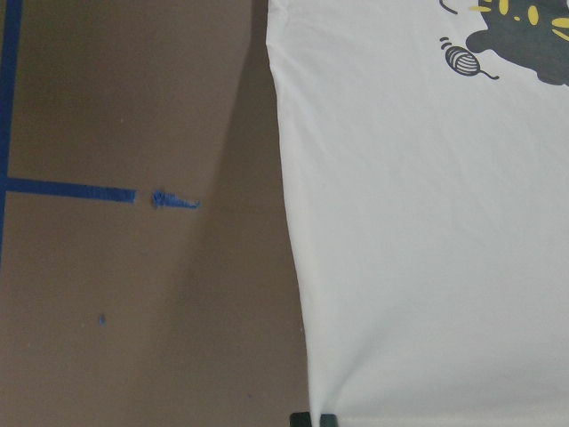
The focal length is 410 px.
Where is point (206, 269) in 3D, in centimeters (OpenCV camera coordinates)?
(-6.2, 4.2, 32.7)

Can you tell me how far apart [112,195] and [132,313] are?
0.09 m

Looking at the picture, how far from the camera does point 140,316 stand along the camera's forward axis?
1.034 feet

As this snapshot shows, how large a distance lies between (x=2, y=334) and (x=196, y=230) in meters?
0.15

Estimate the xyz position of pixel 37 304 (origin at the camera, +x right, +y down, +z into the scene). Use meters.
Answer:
(-0.176, 0.063, 0.294)

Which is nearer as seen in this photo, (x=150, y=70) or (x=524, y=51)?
(x=150, y=70)

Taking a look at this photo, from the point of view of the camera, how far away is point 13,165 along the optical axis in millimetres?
290

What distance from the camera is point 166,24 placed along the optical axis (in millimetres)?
312

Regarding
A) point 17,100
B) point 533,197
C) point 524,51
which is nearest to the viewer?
point 17,100

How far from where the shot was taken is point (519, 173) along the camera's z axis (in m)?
0.32

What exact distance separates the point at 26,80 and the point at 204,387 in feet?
0.86

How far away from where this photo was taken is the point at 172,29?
313 millimetres

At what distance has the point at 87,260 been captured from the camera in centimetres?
30.2

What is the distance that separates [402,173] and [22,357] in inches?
11.85

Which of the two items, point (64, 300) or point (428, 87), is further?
point (428, 87)

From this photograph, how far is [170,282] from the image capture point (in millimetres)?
321

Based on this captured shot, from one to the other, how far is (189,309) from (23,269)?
0.12 metres

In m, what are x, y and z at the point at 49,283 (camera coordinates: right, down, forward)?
(-0.169, 0.048, 0.295)

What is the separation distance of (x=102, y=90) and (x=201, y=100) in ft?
0.24

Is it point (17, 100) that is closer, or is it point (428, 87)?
point (17, 100)

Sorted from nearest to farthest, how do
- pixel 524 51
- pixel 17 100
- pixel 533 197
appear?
pixel 17 100, pixel 533 197, pixel 524 51

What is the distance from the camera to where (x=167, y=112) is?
32.0 centimetres

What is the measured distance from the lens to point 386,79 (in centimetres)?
32.1
